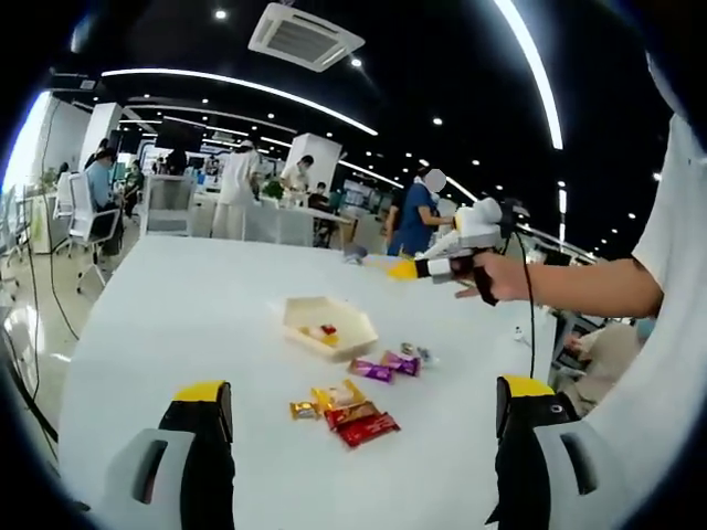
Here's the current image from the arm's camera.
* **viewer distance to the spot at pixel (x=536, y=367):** 556 mm
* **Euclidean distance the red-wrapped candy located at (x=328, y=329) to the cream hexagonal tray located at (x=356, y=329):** 80 mm
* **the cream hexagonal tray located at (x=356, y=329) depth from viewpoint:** 535 mm
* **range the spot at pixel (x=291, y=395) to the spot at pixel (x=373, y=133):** 4820 mm
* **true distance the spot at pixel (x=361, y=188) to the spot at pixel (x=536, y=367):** 5875 mm
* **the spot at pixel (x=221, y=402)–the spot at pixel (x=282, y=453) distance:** 208 mm
